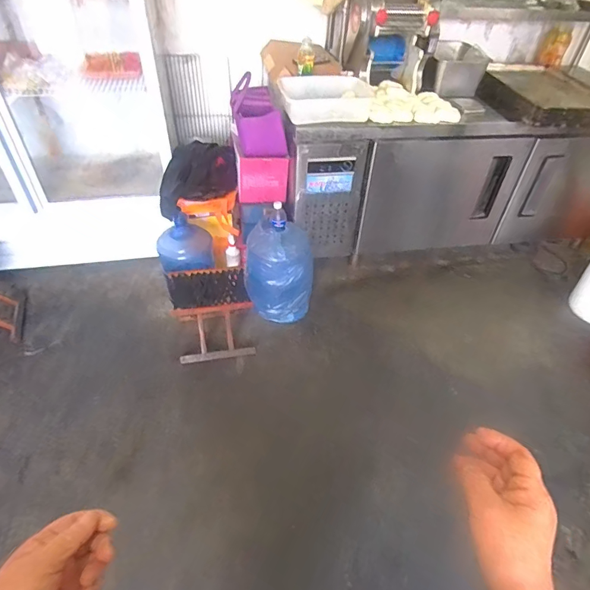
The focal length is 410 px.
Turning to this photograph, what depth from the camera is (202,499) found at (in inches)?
53.03

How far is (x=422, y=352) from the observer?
1.868m

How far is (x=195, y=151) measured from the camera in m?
1.825

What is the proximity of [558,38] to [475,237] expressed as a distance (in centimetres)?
111.7

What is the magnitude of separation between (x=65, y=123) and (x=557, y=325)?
2.798 meters

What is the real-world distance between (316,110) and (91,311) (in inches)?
51.94

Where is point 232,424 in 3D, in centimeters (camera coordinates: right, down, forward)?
(-23.5, 49.0, 155.5)

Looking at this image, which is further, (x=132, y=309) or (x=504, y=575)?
(x=132, y=309)

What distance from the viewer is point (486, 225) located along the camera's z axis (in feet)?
6.852

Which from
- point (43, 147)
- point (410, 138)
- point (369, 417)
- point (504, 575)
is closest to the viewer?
point (504, 575)

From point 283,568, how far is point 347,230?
53.87 inches

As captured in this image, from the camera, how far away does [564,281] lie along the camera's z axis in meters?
2.197

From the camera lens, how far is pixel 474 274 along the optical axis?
2.473 meters

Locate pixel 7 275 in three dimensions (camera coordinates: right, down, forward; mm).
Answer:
(-1331, -89, 1960)

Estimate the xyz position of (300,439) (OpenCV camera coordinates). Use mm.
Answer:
(23, 536, 1511)

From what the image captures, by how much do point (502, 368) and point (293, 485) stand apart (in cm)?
107.9

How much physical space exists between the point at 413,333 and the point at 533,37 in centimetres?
180.1

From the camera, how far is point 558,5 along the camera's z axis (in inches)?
78.35

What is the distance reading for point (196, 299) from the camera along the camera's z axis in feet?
5.431

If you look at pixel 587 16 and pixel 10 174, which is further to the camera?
pixel 587 16

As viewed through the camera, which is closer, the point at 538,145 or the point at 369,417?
the point at 369,417

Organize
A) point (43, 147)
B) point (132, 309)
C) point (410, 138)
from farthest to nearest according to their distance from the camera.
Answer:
point (43, 147)
point (132, 309)
point (410, 138)

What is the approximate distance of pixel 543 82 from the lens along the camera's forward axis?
2.005m
